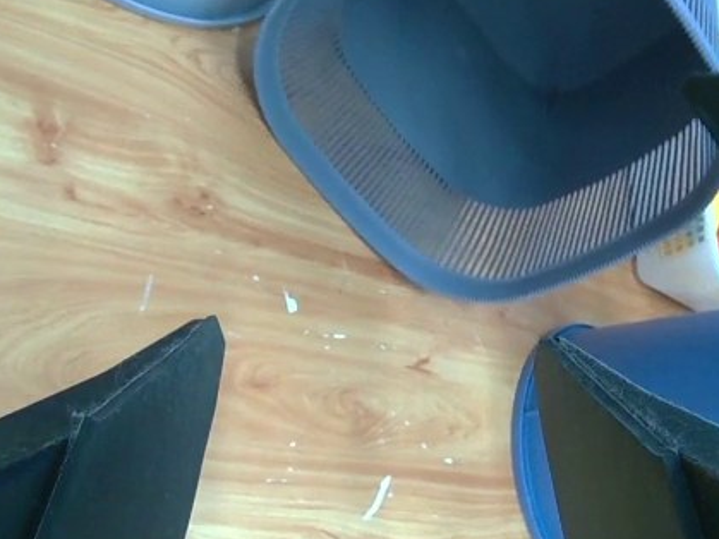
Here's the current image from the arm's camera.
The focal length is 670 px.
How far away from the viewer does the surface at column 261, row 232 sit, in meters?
Approx. 0.425 m.
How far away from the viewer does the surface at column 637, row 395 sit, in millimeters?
Approx. 104 mm.
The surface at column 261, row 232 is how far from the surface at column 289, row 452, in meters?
Approx. 0.135 m.
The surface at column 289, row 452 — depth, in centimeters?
Approx. 39.8 cm.
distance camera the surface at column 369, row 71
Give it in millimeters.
Approx. 482 mm.
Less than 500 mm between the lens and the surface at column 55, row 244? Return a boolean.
True
